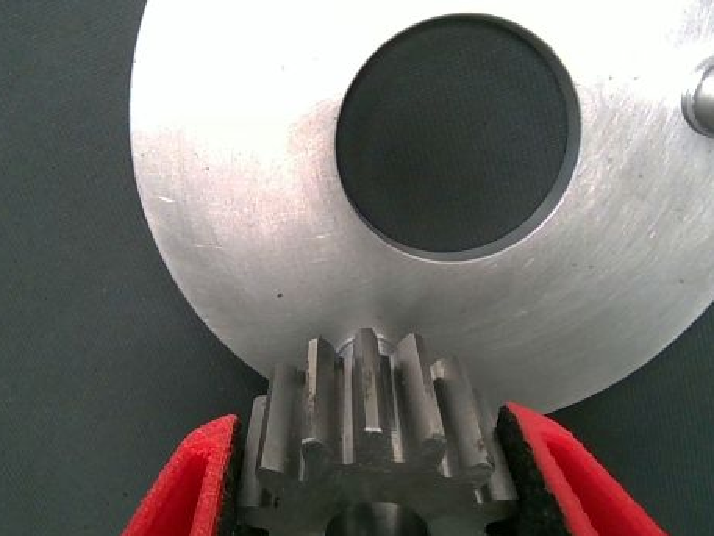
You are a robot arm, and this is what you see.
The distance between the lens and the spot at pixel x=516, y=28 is 5 in.
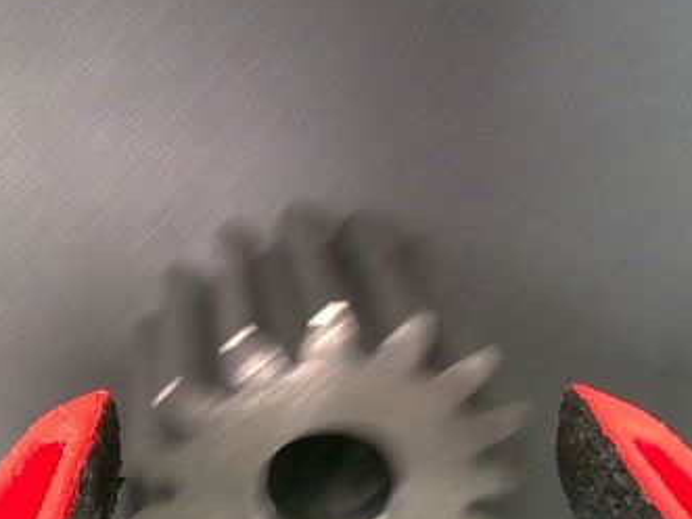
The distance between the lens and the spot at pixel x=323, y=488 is 4 in.
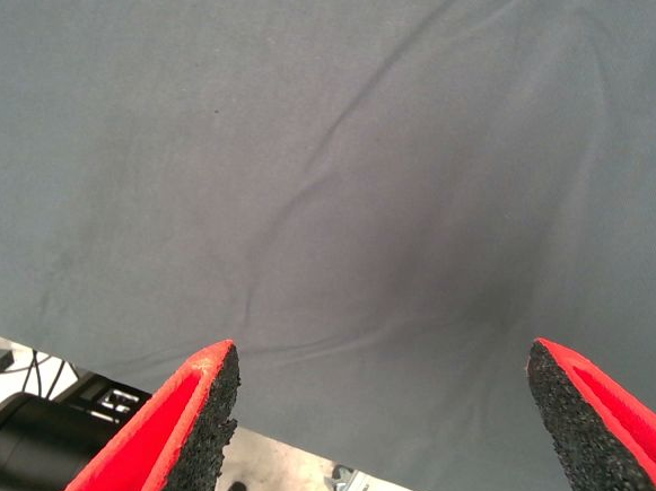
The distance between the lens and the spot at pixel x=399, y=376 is 11 in.
